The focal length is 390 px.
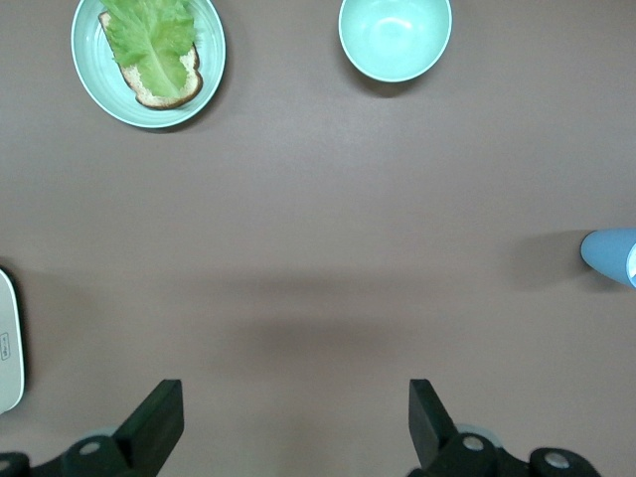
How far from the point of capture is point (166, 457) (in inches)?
5.21

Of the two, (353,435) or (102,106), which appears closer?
(102,106)

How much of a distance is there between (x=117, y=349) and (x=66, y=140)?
31.1 centimetres

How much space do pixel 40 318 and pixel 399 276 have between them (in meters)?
0.54

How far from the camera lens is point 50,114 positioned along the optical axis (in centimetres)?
52.9

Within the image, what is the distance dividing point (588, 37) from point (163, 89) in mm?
559

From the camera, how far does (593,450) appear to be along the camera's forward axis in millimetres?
592

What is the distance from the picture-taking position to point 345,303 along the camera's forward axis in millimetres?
563

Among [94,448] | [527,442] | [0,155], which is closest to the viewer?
[94,448]

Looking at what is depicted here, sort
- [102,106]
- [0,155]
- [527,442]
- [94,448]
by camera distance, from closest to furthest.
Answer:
[94,448] → [102,106] → [0,155] → [527,442]

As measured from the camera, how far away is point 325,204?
0.54m

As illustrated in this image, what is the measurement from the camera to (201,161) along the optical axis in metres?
0.54

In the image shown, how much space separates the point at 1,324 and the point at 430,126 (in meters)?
0.66

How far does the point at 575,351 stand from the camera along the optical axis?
569 mm

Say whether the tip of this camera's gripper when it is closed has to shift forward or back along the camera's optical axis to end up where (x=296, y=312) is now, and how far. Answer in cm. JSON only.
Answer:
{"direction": "forward", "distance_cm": 40.2}

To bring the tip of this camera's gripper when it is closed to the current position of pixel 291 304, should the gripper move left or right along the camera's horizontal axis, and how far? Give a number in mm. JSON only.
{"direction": "left", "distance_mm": 33}

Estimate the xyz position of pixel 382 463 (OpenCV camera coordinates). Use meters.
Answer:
(0.096, 0.346, 0.600)

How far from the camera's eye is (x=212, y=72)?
0.51 meters

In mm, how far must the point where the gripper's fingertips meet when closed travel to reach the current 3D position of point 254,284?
406

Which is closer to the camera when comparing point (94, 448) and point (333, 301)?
point (94, 448)

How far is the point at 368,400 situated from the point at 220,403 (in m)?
0.23

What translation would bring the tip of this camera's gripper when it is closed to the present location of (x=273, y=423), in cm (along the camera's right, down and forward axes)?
(-6.3, 21.8, 42.8)

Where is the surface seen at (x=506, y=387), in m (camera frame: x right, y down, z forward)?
(0.280, 0.218, 0.579)

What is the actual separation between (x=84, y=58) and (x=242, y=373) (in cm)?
48.8

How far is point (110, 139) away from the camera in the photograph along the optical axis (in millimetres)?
533

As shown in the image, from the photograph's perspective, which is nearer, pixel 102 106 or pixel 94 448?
pixel 94 448

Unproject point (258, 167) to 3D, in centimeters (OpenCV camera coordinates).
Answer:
(-8.7, -10.5, 53.6)
